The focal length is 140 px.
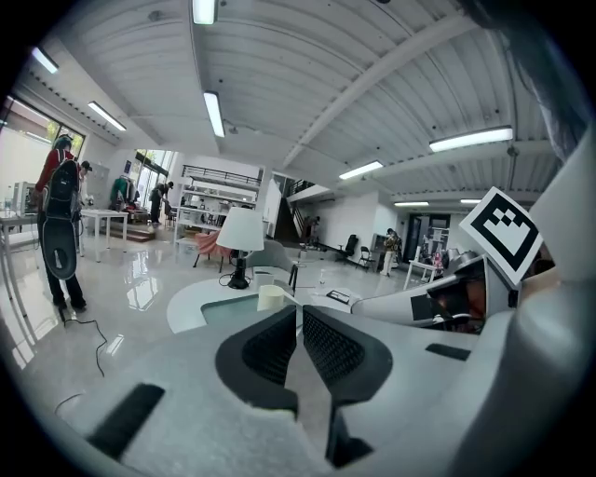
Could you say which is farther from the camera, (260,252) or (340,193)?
(340,193)

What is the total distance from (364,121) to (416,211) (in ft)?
17.032

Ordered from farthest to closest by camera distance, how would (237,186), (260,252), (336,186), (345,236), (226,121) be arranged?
(345,236), (336,186), (237,186), (226,121), (260,252)

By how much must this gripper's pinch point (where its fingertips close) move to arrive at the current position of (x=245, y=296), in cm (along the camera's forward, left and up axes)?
(40.3, 21.7, -17.8)

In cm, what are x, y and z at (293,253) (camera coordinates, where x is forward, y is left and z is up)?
(458.3, 15.1, -51.7)

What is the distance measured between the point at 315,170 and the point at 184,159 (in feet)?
17.144

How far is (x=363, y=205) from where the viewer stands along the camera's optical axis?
4.873 m

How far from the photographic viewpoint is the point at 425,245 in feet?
7.552

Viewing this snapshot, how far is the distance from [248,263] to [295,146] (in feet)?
9.507

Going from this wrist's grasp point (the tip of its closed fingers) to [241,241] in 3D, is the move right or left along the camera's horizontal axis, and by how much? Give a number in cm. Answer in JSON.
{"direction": "left", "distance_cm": 23.0}

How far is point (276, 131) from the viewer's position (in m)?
2.516

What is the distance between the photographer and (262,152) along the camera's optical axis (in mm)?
3451

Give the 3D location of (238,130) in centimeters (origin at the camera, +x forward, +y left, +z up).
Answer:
(247.4, 128.3, 231.7)

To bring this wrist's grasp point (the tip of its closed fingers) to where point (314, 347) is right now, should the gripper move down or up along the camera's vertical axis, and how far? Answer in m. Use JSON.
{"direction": "down", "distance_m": 0.024}

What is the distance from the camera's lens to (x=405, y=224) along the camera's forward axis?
5.288m

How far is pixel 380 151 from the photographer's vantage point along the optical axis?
8.005 ft

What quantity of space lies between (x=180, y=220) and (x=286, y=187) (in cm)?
419.1

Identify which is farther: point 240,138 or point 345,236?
point 345,236

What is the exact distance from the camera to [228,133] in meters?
2.613

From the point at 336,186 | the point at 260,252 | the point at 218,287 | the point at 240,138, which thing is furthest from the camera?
the point at 336,186

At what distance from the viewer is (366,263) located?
14.923 feet

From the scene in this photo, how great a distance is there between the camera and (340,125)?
202.0cm

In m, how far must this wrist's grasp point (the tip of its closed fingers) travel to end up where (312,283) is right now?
2.676

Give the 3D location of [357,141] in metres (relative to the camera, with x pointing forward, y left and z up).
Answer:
(2.340, -1.157, 1.916)

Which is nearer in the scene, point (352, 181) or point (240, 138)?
point (240, 138)

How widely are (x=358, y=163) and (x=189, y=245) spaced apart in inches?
179.77

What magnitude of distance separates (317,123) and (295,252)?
3593mm
